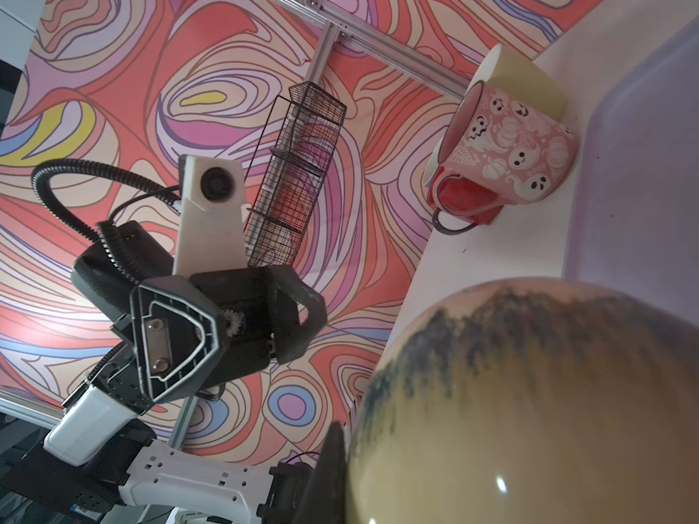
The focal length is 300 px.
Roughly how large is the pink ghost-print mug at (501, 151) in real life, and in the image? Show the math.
Real size ≈ 13.8 cm
Edges: (450, 123), (559, 183)
Size in the image = √((559 - 450)² + (183 - 123)²) = 124 px
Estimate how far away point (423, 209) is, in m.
0.730
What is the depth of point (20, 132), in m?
0.652
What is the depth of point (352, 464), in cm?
6.5
